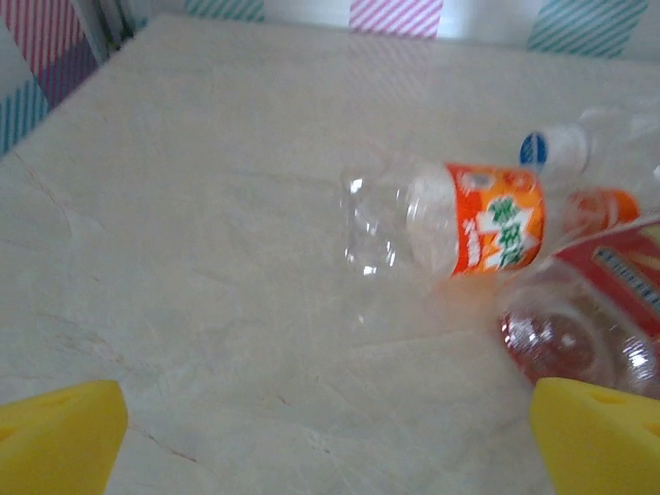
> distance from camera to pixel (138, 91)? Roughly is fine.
Maybe 32 cm.
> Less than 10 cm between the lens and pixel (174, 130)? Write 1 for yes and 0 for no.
0
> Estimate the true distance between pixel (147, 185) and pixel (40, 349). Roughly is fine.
About 11 cm.
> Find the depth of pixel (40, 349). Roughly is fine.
That's 18 cm.
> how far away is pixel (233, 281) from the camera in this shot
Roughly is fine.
That's 21 cm.
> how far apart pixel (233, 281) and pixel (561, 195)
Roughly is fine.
About 18 cm, straight-line.
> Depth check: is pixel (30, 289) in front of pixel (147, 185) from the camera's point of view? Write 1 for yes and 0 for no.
1
